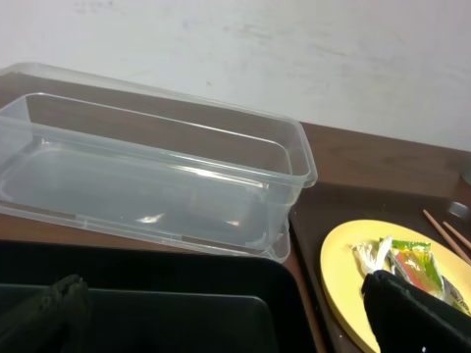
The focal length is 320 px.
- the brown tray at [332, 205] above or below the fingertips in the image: above
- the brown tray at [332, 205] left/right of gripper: right
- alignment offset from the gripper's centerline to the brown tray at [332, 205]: right: 139 mm; down: 142 mm
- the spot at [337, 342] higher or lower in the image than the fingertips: lower
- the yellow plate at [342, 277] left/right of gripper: right
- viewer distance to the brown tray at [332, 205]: 411 mm
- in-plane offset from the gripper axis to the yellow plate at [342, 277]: right: 117 mm; down: 155 mm
